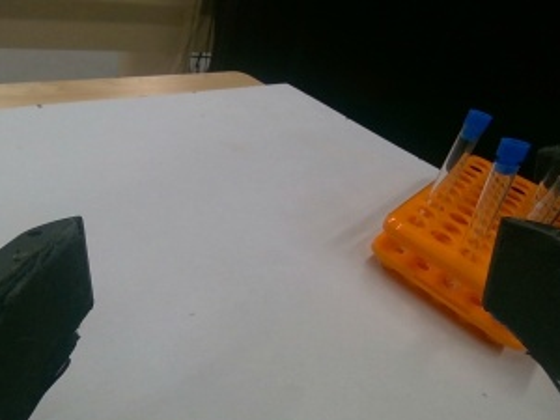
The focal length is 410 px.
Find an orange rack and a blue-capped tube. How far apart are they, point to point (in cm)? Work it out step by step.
Orange rack: pixel (419, 247), depth ~ 29.1 cm
Blue-capped tube: pixel (478, 118), depth ~ 29.4 cm
Gap in the image plane ~ 10.5 cm
Depth gap = 29.4 - 29.1 = 0.3 cm
Total distance = sqrt(gap in the image plane**2 + depth gap**2) = sqrt(10.5**2 + 0.3**2) = 10.5 cm
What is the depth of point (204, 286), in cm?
26.5
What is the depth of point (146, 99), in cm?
47.5
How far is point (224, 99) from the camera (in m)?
0.539
